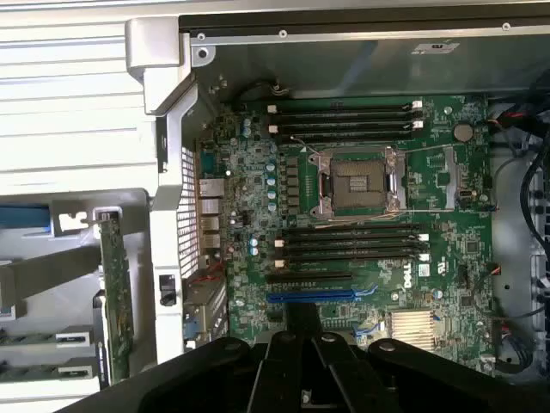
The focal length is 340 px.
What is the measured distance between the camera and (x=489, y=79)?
31.3 cm

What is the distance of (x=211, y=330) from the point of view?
272 mm

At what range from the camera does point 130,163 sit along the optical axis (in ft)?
1.243

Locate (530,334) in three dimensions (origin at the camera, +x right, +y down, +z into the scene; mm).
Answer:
(272, 131, 355)

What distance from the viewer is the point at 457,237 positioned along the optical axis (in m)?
0.355

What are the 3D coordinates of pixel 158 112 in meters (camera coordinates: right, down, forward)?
(-0.075, -0.063, 0.217)

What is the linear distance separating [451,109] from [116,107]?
365mm

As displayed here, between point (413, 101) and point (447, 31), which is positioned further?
point (413, 101)

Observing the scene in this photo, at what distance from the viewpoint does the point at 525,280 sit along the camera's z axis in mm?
354

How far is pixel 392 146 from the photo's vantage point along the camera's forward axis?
354mm

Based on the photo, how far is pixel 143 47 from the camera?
206mm

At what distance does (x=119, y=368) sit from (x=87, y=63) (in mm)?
327

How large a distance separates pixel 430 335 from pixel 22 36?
556 mm

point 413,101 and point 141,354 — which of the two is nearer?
point 413,101

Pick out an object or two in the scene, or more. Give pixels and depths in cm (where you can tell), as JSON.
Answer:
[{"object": "tall green expansion card", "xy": [117, 292], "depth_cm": 32.0}, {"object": "square silver processor socket", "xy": [359, 185], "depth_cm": 35.5}, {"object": "green motherboard", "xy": [447, 172]}]

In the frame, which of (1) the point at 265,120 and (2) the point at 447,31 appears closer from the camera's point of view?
(2) the point at 447,31

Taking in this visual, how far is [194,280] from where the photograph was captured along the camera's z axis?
0.986ft

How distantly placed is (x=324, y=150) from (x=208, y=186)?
12.6cm
